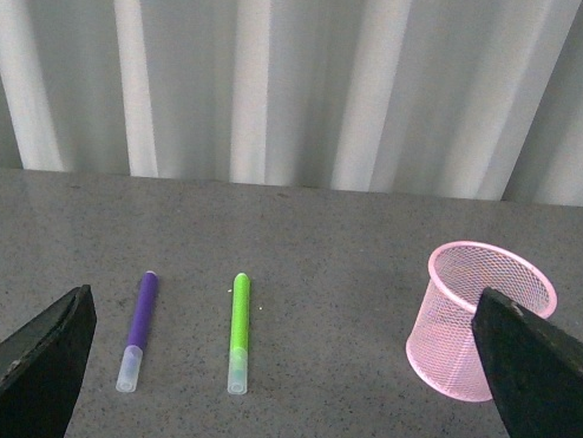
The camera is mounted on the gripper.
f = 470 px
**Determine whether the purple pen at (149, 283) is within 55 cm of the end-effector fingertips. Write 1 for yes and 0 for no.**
1

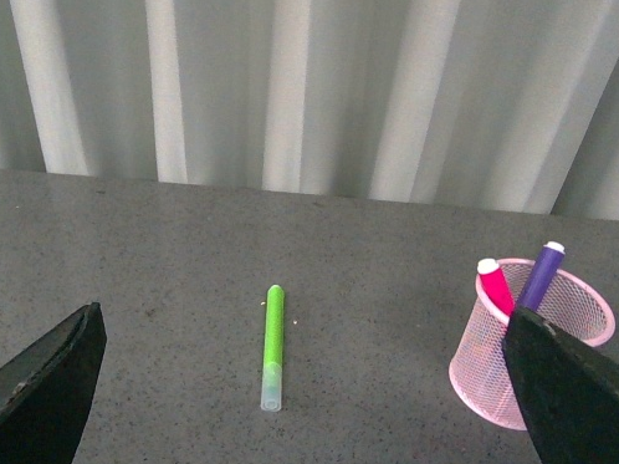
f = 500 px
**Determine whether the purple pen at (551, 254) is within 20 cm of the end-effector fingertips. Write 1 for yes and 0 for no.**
0

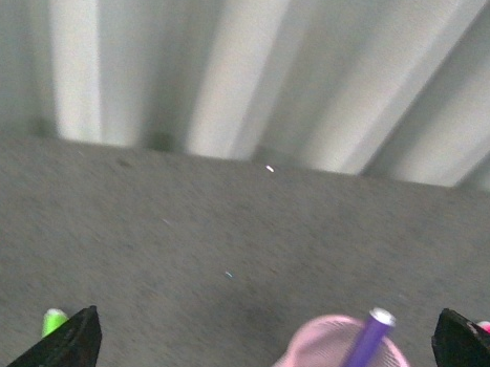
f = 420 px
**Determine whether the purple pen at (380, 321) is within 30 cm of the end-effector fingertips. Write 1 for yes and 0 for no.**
1

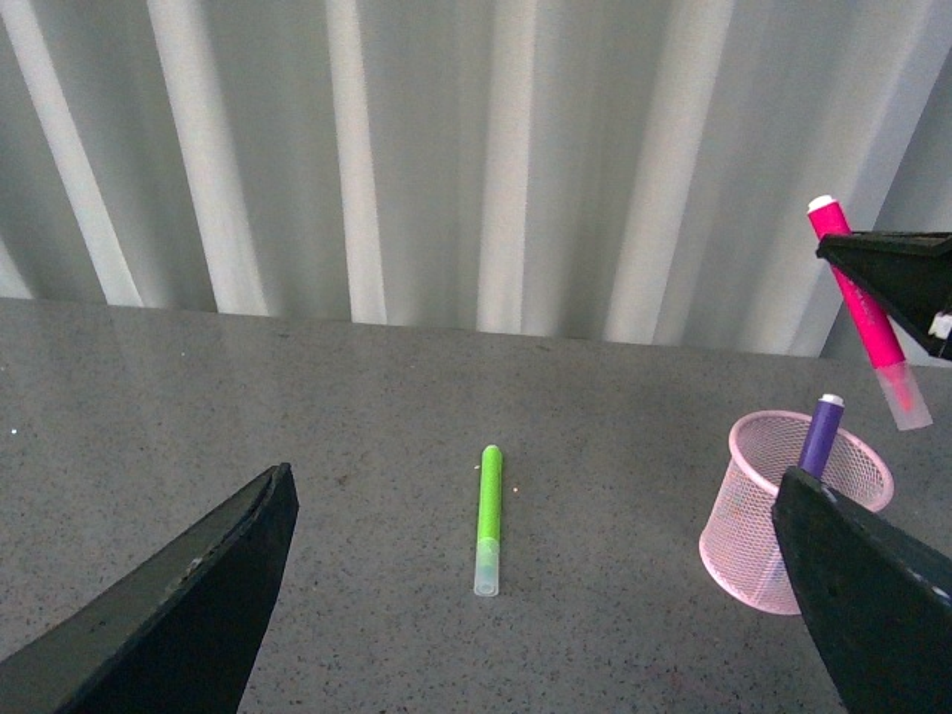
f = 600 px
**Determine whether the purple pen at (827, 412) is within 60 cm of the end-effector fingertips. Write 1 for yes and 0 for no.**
1

